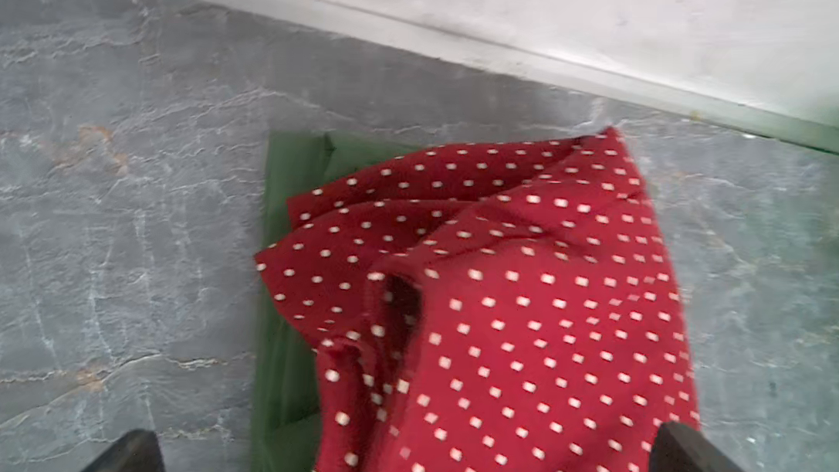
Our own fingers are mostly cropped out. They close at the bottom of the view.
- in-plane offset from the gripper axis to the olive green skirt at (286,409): Left 2 inches, down 4 inches
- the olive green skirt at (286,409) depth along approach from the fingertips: 4 inches
